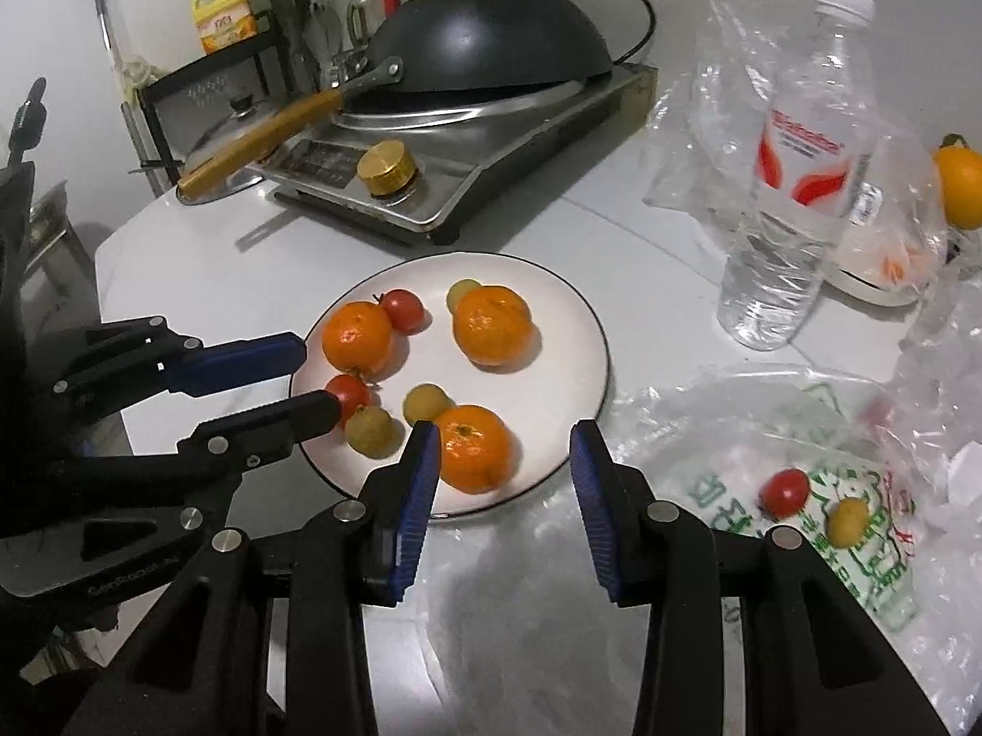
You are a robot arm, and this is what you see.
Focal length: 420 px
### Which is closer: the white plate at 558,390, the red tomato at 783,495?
The red tomato

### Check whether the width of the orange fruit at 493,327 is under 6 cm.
Yes

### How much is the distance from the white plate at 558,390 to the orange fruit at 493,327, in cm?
About 5.0 cm

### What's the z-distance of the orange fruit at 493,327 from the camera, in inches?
About 8.6 in

